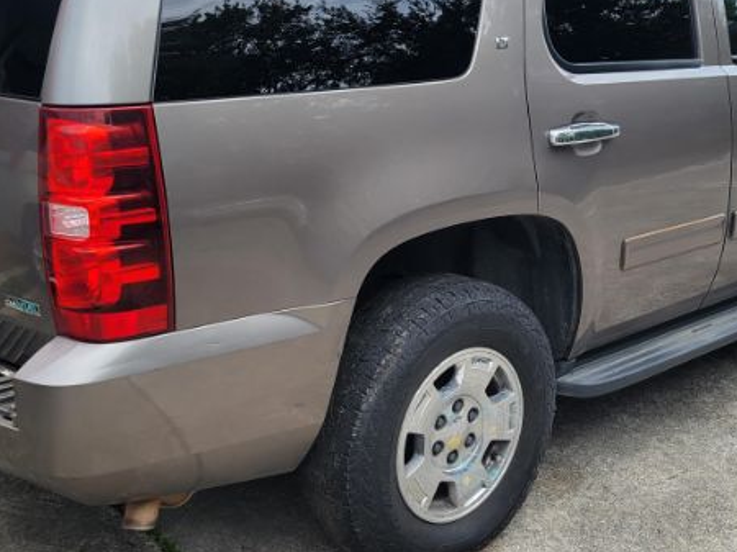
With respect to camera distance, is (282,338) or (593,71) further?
(593,71)

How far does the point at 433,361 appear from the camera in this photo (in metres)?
2.69

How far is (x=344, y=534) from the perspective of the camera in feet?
8.85

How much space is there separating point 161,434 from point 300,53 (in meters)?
0.92

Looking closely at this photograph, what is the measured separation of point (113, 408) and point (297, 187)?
624mm

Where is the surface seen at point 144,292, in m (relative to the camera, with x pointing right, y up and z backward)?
(-0.47, -0.03, -2.24)

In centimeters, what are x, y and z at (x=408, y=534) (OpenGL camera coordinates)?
(11, -67, -275)

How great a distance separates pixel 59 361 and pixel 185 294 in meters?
0.29

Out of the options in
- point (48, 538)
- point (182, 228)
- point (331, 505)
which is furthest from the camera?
point (48, 538)

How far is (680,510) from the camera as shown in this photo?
3.20m

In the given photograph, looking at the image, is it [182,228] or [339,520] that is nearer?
[182,228]

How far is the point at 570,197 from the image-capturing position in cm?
299

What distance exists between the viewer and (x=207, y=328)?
91.4 inches

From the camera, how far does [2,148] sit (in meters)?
2.30

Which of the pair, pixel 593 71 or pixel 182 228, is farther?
pixel 593 71

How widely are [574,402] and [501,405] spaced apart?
122cm

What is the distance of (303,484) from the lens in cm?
273

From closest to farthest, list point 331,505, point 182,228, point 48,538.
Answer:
point 182,228 → point 331,505 → point 48,538

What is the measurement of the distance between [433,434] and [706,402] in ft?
5.43

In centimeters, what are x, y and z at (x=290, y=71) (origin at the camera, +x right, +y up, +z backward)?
(-18, 47, -239)

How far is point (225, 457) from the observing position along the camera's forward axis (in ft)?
8.10

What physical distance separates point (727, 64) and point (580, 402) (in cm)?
139

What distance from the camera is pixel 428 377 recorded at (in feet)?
8.89
